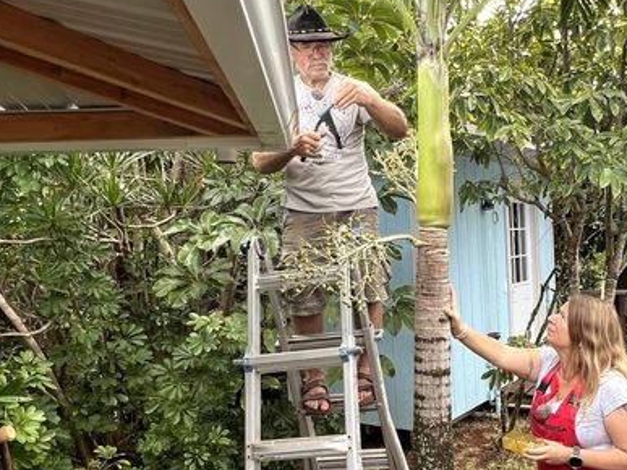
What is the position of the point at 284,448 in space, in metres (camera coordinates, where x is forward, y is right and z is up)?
(2.68, -0.11, -0.82)

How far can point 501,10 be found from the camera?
4799 mm

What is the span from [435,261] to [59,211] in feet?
7.16

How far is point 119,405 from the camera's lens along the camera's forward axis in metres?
4.59

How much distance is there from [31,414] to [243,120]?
1.44 metres

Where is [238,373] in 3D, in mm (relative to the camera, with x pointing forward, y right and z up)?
(4255, -432, -834)

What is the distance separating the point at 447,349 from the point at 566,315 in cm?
50

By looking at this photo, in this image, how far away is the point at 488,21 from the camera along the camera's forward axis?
4976 mm

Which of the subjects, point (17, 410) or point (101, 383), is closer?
point (17, 410)

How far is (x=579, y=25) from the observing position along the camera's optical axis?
4.32 metres

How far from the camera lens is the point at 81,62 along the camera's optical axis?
1.86 meters

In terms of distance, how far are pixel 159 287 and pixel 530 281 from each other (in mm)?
5092

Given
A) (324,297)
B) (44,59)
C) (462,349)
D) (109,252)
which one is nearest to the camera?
(44,59)

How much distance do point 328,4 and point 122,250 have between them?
6.62 feet

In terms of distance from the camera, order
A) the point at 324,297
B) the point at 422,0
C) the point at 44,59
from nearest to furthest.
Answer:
the point at 44,59 < the point at 422,0 < the point at 324,297

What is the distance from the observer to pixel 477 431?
5.95m

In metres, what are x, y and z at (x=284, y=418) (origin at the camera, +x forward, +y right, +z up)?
(4.53, -0.18, -1.19)

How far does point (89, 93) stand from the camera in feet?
7.66

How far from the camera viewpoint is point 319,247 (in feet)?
10.9

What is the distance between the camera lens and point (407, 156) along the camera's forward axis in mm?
3570

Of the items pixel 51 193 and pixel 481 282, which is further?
pixel 481 282

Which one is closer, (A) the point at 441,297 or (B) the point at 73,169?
(A) the point at 441,297

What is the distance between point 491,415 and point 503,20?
11.8 ft
